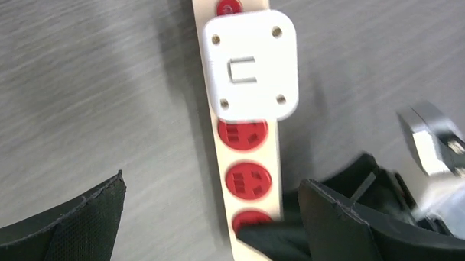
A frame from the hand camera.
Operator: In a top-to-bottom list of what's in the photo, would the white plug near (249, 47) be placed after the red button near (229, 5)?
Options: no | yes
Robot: yes
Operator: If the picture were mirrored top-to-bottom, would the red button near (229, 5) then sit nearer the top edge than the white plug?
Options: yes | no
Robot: no
